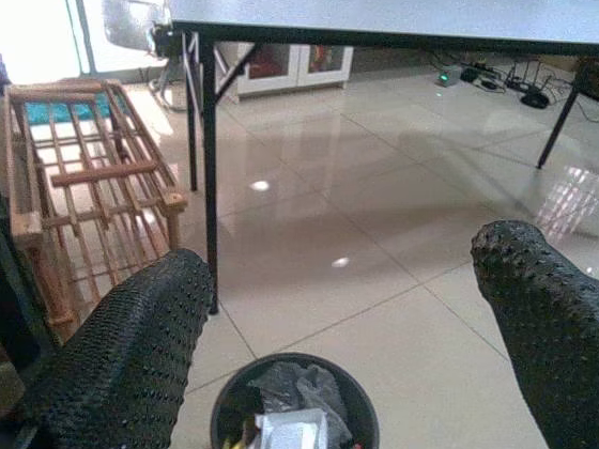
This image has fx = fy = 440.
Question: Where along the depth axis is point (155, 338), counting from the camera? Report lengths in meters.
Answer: 0.071 meters

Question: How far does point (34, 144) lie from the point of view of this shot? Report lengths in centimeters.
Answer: 81.6 centimeters

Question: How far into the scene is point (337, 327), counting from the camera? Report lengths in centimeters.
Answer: 108.4 centimeters

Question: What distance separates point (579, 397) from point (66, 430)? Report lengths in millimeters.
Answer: 78 millimeters

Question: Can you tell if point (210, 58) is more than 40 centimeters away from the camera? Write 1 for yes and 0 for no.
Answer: 1

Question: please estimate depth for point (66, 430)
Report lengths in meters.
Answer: 0.067 meters

